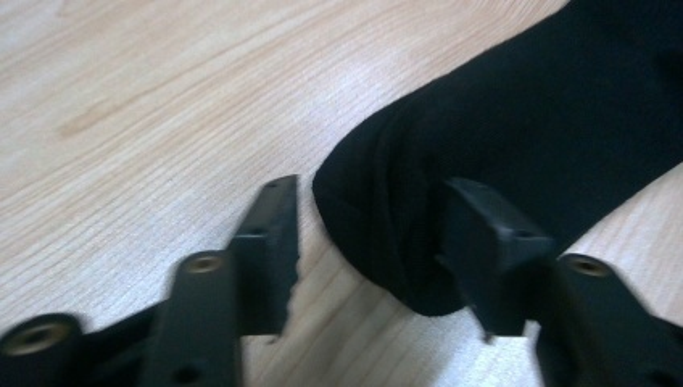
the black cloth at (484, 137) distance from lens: 11.7 cm
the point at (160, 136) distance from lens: 13.1 cm
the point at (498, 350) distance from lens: 10.9 cm
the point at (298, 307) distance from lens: 11.0 cm
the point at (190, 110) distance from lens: 13.7 cm
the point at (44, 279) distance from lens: 10.9 cm
